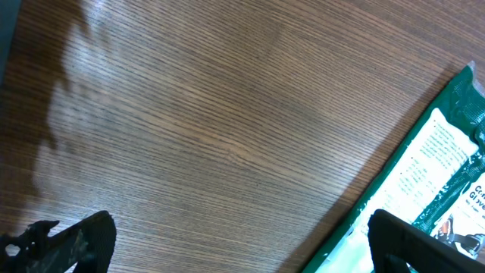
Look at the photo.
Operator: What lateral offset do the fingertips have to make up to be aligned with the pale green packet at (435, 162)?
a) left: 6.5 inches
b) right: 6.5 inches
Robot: b
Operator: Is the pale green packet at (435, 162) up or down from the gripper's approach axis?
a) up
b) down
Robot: b
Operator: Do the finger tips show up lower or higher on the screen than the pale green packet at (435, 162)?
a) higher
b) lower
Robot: b
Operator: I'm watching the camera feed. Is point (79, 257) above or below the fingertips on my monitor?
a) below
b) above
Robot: a
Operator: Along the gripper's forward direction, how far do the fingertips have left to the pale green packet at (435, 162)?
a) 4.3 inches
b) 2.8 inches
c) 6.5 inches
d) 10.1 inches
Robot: a
